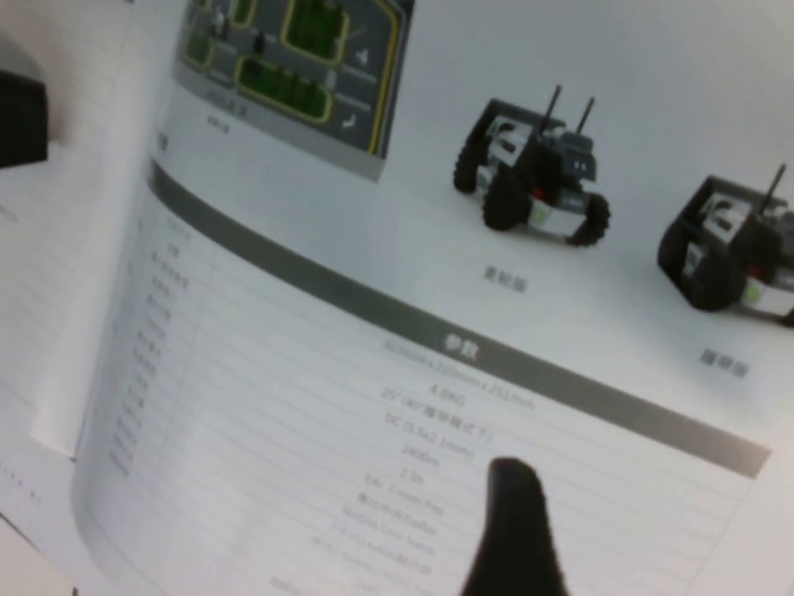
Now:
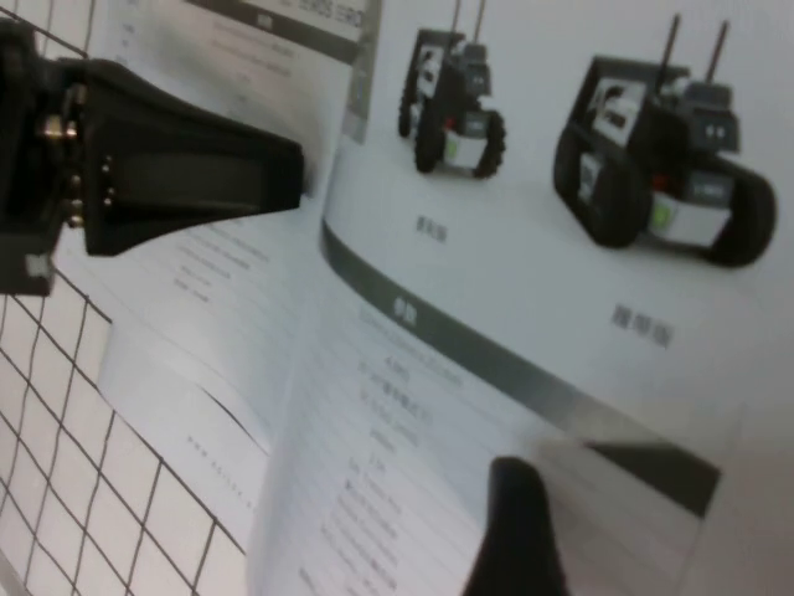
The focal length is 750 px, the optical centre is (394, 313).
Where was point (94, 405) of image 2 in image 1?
out of view
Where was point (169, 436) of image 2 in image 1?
out of view
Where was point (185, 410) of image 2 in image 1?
out of view
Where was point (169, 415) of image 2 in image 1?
out of view
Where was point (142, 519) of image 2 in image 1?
out of view
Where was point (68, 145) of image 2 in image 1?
out of view
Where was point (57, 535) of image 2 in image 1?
out of view
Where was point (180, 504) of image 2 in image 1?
out of view
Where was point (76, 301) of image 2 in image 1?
out of view
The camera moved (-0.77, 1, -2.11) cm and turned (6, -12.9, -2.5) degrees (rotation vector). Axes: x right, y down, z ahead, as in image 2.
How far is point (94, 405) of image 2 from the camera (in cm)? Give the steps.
Match in image 1: out of view, so can't triangulate
Depth ≈ 38.6 cm
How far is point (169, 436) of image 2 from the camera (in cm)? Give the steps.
Match in image 1: out of view, so can't triangulate
Depth ≈ 33.1 cm
